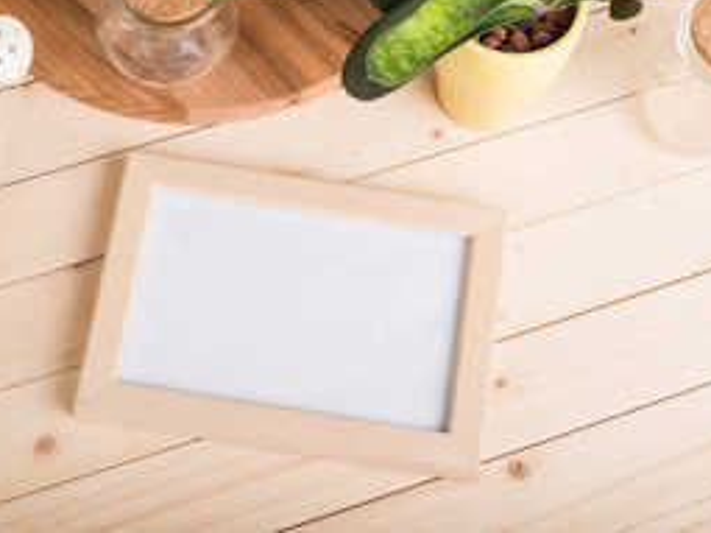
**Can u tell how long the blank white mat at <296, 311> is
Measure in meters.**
0.15 m, roughly.

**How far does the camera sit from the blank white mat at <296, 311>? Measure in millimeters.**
Around 931 mm.

